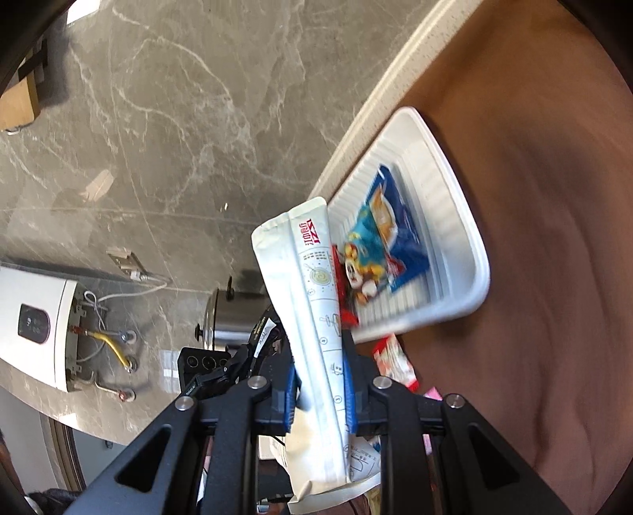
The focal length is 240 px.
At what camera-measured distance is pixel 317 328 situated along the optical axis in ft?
0.305

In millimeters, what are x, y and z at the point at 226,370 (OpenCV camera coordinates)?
(-103, 107, 244)

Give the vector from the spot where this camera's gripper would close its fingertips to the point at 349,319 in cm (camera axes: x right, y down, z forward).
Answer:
(3.9, 1.9, 16.9)

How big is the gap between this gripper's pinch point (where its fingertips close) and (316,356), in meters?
0.042

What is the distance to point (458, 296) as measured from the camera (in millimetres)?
161

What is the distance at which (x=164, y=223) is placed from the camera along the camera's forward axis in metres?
0.401

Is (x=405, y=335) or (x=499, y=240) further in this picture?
(x=405, y=335)

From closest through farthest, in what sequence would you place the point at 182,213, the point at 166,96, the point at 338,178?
the point at 166,96, the point at 338,178, the point at 182,213

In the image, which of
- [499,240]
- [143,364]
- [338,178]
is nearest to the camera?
[499,240]

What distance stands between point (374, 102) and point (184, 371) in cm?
40.0

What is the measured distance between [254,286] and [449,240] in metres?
0.632

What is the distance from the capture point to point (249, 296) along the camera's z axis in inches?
24.12

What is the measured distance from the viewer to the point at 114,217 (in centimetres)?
35.9

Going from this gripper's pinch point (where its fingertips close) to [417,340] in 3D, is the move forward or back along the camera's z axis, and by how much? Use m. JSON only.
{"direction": "forward", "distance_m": 0.071}

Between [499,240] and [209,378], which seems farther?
[209,378]

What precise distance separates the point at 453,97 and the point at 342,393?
9.68 inches

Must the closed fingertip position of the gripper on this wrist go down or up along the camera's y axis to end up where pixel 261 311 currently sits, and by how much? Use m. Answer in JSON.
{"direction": "down", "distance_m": 0.054}

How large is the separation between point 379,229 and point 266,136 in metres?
0.181

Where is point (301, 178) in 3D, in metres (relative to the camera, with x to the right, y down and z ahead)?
(-0.024, -0.139, 0.329)

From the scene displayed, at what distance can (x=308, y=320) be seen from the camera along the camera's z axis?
94 mm

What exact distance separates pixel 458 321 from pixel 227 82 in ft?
1.028

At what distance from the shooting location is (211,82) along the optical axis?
0.177m

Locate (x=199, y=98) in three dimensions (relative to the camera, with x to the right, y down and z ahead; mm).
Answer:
(-131, -198, 192)

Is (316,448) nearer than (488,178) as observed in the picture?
Yes

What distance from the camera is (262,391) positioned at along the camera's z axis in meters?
0.070

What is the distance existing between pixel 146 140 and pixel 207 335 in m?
0.433

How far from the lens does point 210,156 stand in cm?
27.6
